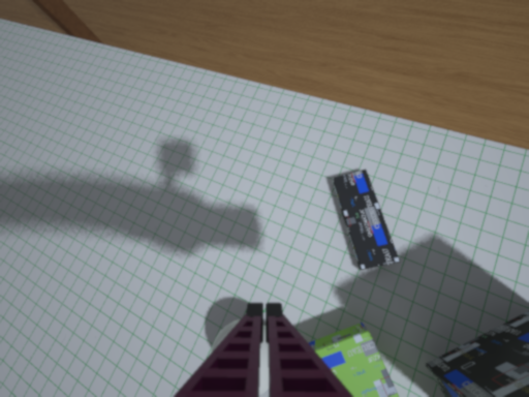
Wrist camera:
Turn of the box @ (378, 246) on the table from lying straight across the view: 78°
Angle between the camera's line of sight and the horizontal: 70°
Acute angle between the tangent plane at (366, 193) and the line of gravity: 90°
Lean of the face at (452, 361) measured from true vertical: 0°
